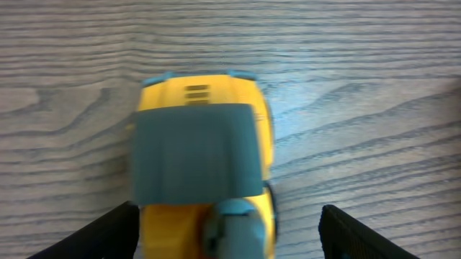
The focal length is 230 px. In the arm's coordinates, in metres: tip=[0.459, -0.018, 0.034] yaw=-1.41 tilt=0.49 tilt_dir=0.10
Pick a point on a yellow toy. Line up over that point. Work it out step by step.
Yellow toy: at (204, 148)
Where the gripper would land: (229, 212)
Gap right in the picture ≈ -0.009 m
Gap up in the picture ≈ 0.028 m
Picture right, in the arm's axes = (cos(yaw), sin(yaw)) = (cos(-1.41), sin(-1.41)) = (0.160, -0.987)
Picture up, in the arm's axes = (-sin(yaw), cos(yaw)) = (0.987, 0.160)
Move = gap right × picture right + gap up × picture up = -0.009 × (0.160, -0.987) + 0.028 × (0.987, 0.160) = (0.026, 0.013) m
New position = tip + move = (0.459, -0.018) + (0.026, 0.013) = (0.485, -0.005) m
Length of the move = √(0.026² + 0.013²) = 0.029 m
Lined up before moving (within 0.02 m)? 0.029 ≥ 0.02, so no
